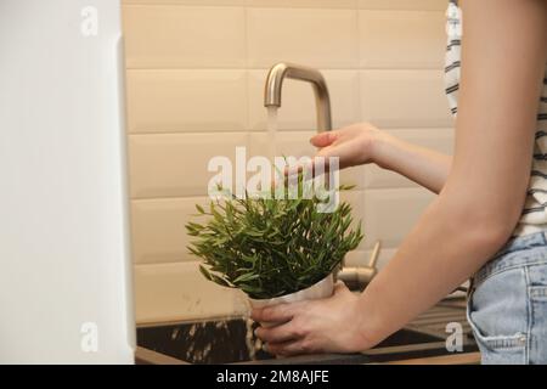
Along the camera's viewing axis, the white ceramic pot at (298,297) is 1.683 m out.
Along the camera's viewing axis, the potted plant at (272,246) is 1.657 m out.
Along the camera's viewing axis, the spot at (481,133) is 1.384 m out.
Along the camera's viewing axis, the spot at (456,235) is 1.426 m out.
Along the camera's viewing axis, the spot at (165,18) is 2.437 m out.
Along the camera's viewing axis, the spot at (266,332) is 1.695 m out.
